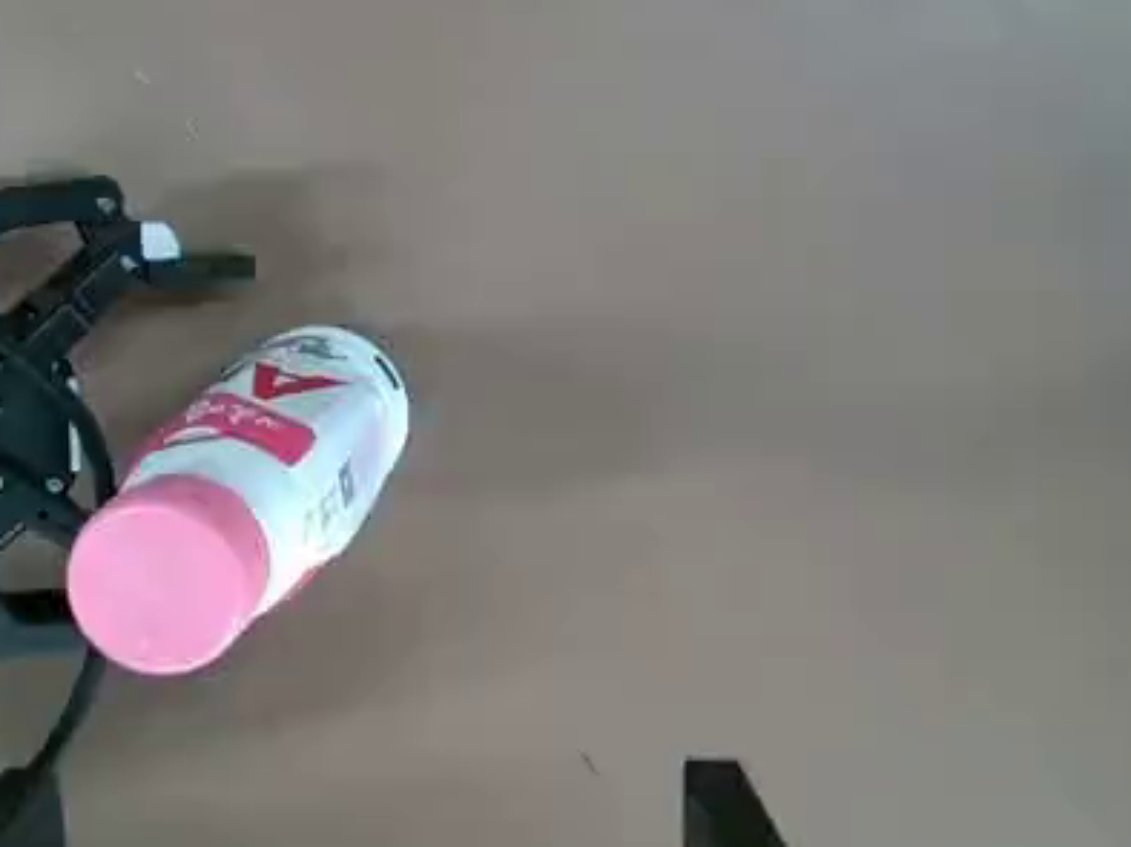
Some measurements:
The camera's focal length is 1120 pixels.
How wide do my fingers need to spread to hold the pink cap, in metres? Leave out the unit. 0.041
